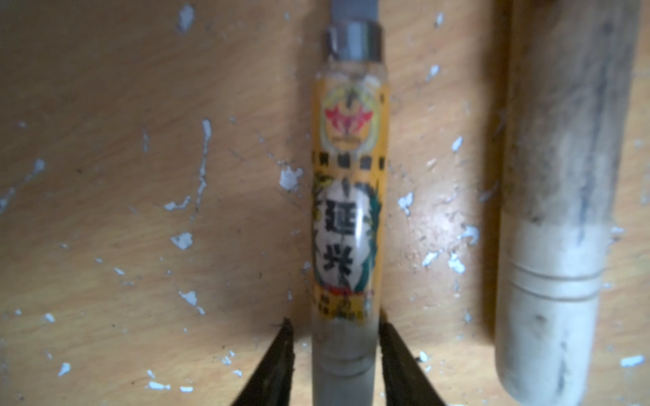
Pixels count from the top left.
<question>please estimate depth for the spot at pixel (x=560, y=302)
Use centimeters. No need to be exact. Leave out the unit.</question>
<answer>6</answer>
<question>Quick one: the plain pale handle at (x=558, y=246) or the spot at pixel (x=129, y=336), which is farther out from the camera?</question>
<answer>spot at pixel (x=129, y=336)</answer>
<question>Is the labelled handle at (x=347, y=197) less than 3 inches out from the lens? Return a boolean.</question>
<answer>True</answer>
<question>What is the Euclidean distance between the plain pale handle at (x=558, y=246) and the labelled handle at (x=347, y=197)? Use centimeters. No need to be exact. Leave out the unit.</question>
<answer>6</answer>
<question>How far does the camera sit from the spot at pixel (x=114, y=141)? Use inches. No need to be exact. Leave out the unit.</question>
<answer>3</answer>
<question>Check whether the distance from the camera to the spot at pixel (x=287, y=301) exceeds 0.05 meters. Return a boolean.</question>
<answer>True</answer>
